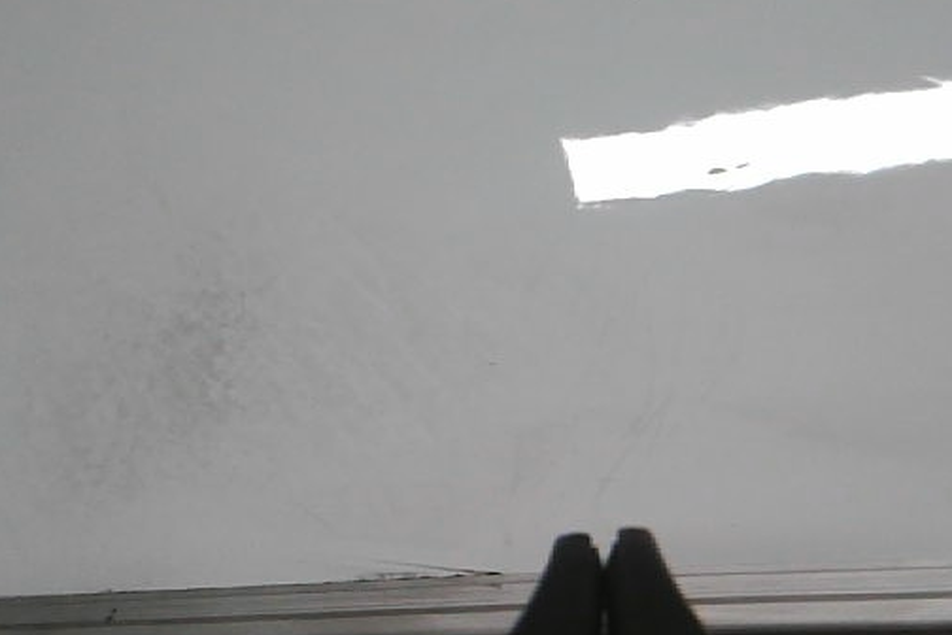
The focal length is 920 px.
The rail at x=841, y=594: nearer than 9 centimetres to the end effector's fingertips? No
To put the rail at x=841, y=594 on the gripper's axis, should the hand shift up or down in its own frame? Down
